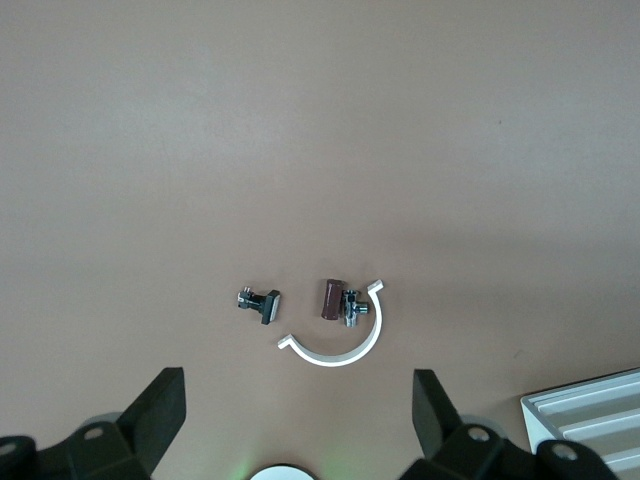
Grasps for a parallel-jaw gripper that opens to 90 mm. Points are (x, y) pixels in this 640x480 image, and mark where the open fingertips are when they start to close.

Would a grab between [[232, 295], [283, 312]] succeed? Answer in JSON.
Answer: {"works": true}

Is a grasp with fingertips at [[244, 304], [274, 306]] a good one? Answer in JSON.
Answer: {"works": false, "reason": "too_narrow"}

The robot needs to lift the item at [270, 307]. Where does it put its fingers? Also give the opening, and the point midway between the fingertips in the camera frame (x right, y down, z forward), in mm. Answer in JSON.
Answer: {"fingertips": [[234, 303], [285, 300]], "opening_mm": 83, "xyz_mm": [-104, 95, 635]}

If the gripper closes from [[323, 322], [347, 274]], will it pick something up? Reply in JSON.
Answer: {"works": true}

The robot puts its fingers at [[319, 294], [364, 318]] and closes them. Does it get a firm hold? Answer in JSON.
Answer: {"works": true}

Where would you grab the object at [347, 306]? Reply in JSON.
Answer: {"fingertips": [[332, 322], [347, 275]]}

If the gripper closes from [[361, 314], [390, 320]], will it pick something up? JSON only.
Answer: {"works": false, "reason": "off_balance"}

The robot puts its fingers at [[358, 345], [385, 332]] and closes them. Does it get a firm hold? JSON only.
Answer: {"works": false, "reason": "finger_hits_object"}

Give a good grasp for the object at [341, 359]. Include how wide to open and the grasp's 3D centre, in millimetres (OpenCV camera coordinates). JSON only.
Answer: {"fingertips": [[348, 340], [366, 360]], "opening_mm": 48, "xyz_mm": [57, 179, 651]}

